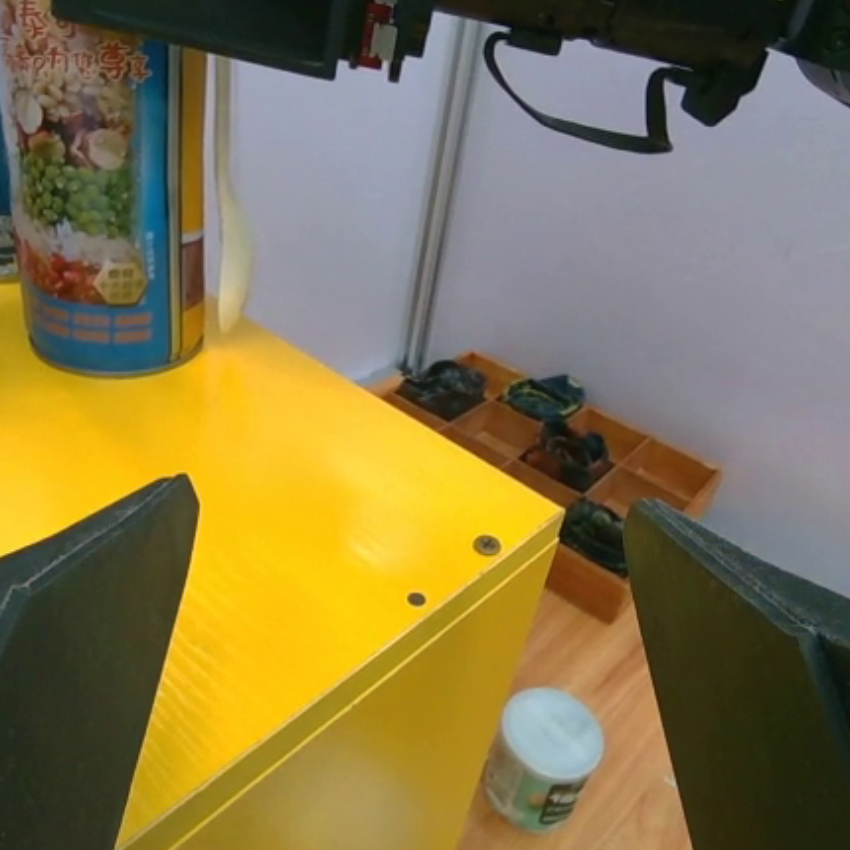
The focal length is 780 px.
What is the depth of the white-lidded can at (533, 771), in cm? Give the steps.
True size ≈ 8.9 cm
Edge pixels: (510, 818), (571, 696)
Apparent size = √((571 - 510)² + (818 - 696)²) = 136 px
Distance from the camera = focal length × true size / apparent size = 780 × 8.9 / 136 = 51.0 cm
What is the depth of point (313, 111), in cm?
76.5
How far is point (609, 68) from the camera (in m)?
0.793
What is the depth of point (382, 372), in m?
1.057
